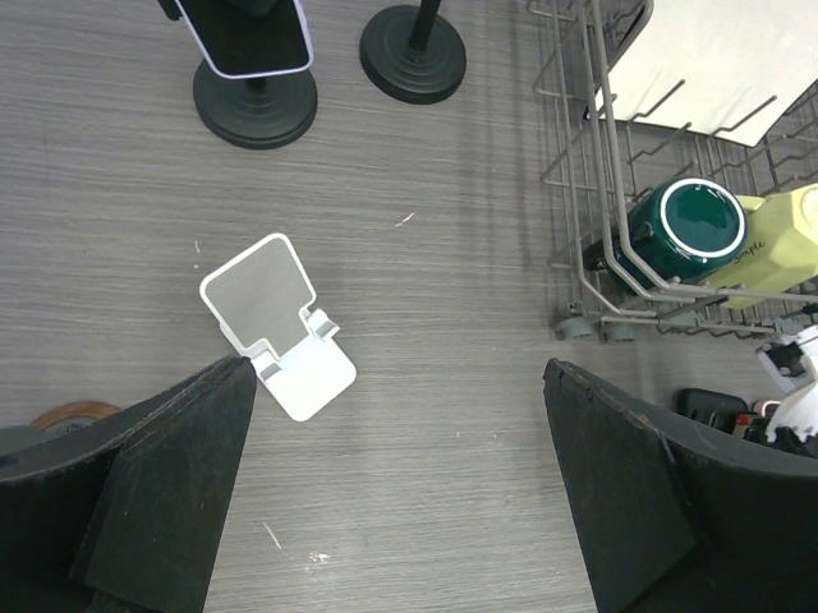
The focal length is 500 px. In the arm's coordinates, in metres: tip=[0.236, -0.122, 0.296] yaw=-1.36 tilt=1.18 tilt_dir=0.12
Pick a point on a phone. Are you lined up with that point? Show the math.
Phone: at (246, 45)
Going straight down, the gripper lands at: (326, 428)
Gap right in the picture ≈ -0.077 m
Gap up in the picture ≈ 0.250 m
Picture right, in the arm's axes = (cos(yaw), sin(yaw)) = (cos(-1.36), sin(-1.36)) = (0.209, -0.978)
Picture up, in the arm's axes = (-sin(yaw), cos(yaw)) = (0.978, 0.209)
Move = gap right * picture right + gap up * picture up = -0.077 * (0.209, -0.978) + 0.250 * (0.978, 0.209) = (0.228, 0.128) m
New position = tip + move = (0.236, -0.122) + (0.228, 0.128) = (0.464, 0.006) m
Distance to move = sqrt(0.228^2 + 0.128^2) = 0.261 m
Lined up (within 0.02 m)? 0.261 >= 0.02, so no
